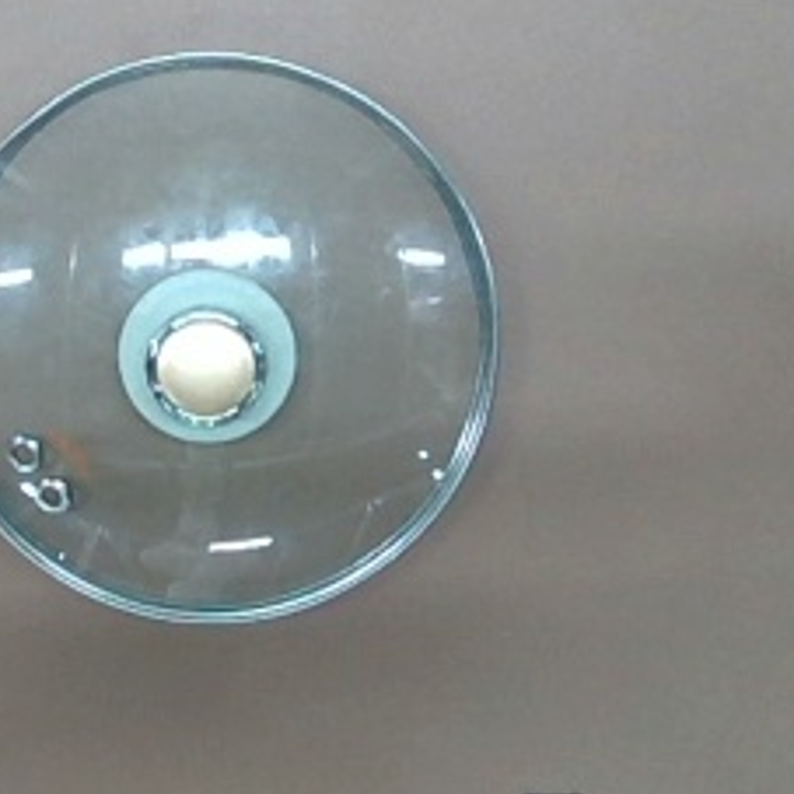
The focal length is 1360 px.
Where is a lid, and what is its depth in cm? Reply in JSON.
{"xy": [211, 299], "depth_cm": 53.2}
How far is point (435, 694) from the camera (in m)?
0.584
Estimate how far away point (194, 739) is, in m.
0.588
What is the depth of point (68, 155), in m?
0.560
